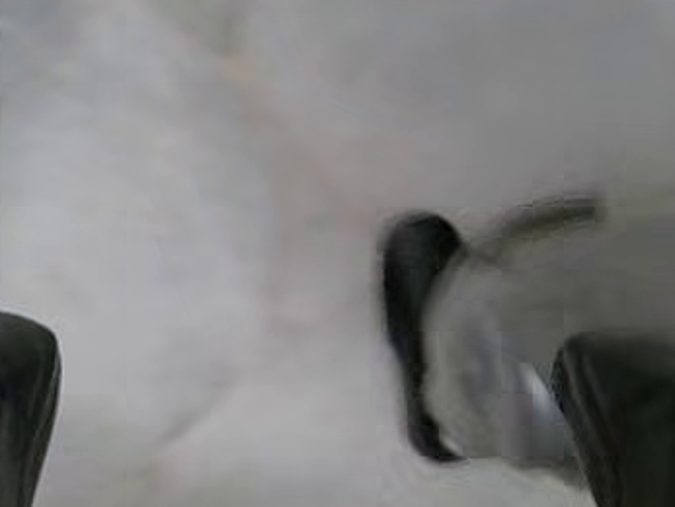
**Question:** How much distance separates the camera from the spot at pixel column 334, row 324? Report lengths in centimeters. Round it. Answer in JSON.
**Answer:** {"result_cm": 60}

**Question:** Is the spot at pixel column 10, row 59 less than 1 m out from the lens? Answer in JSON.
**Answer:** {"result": true}

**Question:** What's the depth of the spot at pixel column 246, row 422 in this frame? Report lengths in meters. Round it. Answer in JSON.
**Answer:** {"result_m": 0.60}

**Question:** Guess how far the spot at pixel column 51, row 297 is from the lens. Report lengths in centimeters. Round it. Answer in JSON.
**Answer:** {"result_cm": 58}

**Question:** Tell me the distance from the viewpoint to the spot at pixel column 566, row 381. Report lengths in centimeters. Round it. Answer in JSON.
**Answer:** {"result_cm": 11}

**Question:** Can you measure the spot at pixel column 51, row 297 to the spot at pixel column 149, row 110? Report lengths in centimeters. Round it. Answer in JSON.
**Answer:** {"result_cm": 16}

